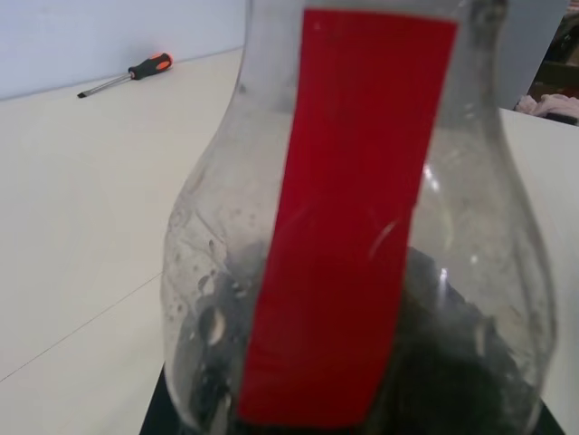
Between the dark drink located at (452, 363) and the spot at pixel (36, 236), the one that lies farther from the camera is the spot at pixel (36, 236).
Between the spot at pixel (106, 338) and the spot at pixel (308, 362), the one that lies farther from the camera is the spot at pixel (106, 338).
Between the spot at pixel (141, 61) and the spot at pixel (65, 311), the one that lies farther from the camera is the spot at pixel (141, 61).
